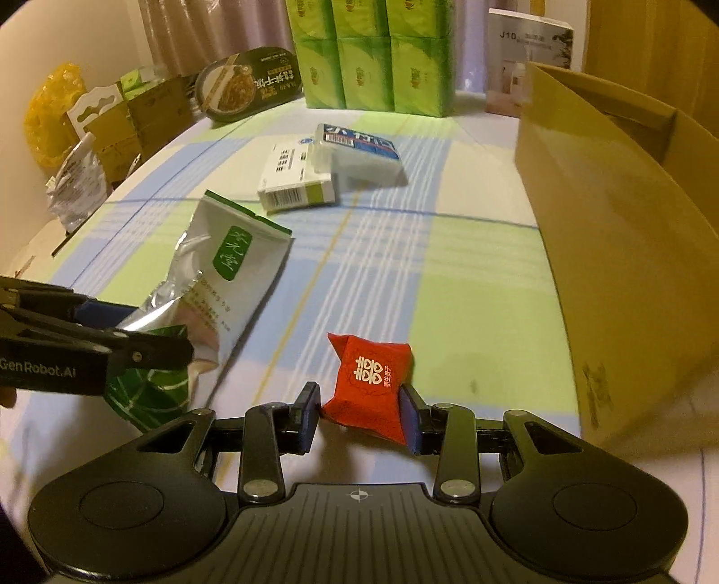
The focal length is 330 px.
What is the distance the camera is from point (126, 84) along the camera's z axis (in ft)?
3.065

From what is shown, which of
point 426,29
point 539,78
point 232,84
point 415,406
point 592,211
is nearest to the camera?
point 415,406

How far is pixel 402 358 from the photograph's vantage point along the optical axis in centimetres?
15.8

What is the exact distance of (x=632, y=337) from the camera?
0.111 metres

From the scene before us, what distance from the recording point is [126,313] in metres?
0.187

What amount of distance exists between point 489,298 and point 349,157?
18.1cm

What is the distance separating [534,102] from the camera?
23.5 cm

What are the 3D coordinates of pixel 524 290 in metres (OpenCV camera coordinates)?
(0.120, -0.015, 0.221)

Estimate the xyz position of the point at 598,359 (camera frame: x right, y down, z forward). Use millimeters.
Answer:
(127, 25, 143)

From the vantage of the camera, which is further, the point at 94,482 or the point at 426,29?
the point at 426,29

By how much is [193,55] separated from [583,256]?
6.491 feet

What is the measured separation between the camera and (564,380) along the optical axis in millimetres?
174

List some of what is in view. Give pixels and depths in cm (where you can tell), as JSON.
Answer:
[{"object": "white medicine box", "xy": [296, 179], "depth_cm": 29.7}, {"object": "open cardboard box", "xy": [619, 234], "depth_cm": 12.3}, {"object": "clear plastic case", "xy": [359, 152]}, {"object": "red candy packet", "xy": [372, 382], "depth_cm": 14.1}]

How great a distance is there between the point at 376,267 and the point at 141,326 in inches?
6.54

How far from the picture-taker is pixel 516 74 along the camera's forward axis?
0.383 metres

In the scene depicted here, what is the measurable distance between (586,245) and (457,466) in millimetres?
168

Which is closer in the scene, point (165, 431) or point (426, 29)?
point (165, 431)

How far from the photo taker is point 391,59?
39.5cm
